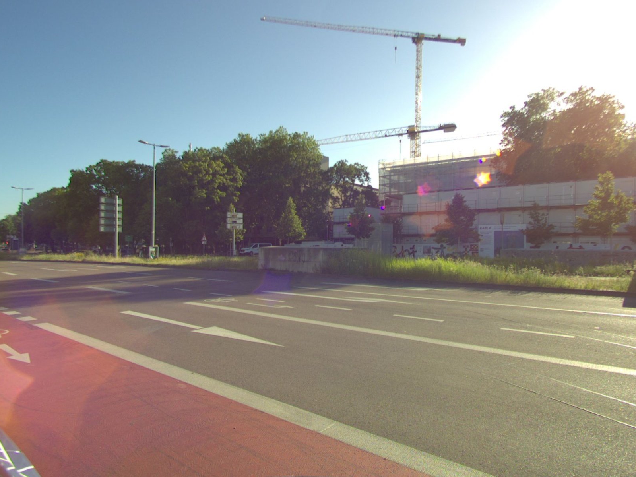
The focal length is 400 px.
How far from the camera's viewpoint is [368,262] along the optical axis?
15.7 meters

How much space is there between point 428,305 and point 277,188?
6514 centimetres

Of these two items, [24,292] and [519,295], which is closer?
[519,295]

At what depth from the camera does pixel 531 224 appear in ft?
137

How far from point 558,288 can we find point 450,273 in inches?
122

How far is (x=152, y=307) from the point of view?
9394mm

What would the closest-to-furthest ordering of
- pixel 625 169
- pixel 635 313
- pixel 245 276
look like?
pixel 635 313 → pixel 245 276 → pixel 625 169

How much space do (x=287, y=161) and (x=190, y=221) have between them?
2252 centimetres

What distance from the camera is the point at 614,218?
24.5 m

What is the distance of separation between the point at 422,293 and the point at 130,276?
1414 centimetres

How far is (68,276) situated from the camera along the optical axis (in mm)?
19172

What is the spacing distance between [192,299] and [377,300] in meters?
4.89

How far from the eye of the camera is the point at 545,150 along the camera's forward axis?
5274cm

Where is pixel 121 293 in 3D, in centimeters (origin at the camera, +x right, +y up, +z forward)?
(-605, -164, 1203)

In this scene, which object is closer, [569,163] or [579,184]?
[579,184]

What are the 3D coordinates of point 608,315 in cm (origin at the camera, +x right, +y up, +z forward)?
(535, -137, 747)

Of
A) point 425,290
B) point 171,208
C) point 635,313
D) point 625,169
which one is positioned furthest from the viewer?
point 171,208

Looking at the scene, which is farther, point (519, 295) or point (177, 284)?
point (177, 284)

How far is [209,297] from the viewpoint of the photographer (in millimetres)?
10791

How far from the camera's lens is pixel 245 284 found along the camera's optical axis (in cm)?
1425

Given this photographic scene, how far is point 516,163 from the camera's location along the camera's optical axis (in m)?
56.7

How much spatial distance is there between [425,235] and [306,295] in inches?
1726

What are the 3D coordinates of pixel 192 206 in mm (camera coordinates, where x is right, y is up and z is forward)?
(-20135, 4903, 62744)
